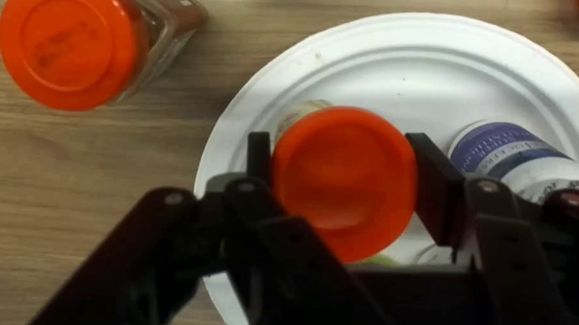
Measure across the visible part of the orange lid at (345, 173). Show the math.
True size ≈ 5.1 cm
Edge pixels: (293, 124), (404, 228)
Size in pixels = √((404 − 293)² + (228 − 124)²) = 152 px
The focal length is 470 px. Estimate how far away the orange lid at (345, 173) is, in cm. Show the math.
Distance from the camera = focal length × true size / size in pixels = 470 × 5.1 / 152 = 15.8 cm
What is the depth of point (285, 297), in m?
0.08
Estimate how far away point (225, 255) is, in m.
0.12
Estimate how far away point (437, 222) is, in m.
0.14
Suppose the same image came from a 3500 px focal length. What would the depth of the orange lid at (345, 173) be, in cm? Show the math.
Distance from the camera = focal length × true size / size in pixels = 3500 × 5.1 / 152 = 117.4 cm
